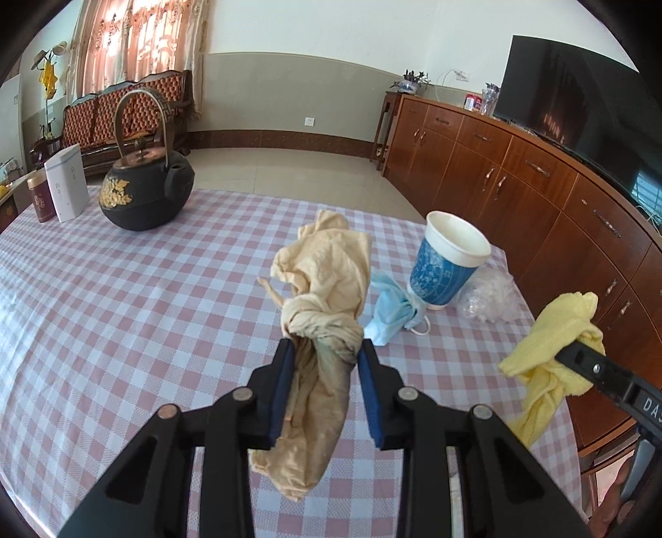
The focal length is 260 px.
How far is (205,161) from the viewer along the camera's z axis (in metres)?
1.800

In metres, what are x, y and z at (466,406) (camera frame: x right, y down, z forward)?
(0.122, 0.106, 0.171)

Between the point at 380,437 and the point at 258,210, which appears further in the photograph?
the point at 258,210

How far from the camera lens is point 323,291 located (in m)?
0.123

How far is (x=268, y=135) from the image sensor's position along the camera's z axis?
6.918 feet

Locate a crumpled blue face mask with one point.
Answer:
[389, 308]

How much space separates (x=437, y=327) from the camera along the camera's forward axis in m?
0.234

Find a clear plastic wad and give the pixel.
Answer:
(490, 298)

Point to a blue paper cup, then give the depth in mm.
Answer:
(449, 259), 202 mm

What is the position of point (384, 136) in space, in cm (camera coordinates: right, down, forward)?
(57.7, -138.3, 206.8)

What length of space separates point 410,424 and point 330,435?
42mm

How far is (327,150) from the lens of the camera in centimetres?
230.6

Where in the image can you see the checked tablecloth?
[124,290]

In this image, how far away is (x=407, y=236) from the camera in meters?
0.359

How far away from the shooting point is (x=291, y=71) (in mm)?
1677

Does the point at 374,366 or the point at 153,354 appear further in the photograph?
the point at 153,354

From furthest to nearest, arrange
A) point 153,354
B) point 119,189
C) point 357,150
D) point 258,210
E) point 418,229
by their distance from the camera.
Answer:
point 357,150
point 418,229
point 258,210
point 119,189
point 153,354

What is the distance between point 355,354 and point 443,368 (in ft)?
0.452

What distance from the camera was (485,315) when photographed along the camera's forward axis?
22.1cm

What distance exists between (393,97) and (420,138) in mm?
682

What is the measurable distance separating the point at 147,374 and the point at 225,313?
0.294 ft
